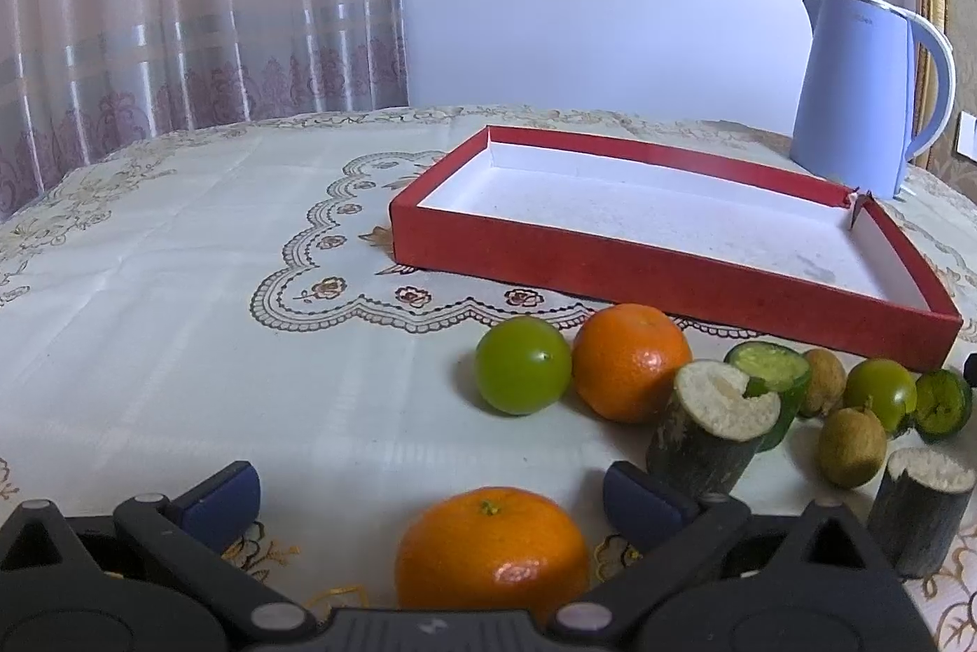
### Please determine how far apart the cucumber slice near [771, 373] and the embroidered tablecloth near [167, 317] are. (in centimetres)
about 26.6 cm

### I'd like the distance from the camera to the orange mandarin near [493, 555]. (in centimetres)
about 9.8 cm

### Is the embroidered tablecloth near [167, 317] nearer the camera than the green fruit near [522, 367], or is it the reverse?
the green fruit

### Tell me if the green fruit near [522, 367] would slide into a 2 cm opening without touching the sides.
nope

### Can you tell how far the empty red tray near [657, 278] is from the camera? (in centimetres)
about 22.0 cm

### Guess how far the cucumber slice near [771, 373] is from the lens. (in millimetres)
about 147 mm

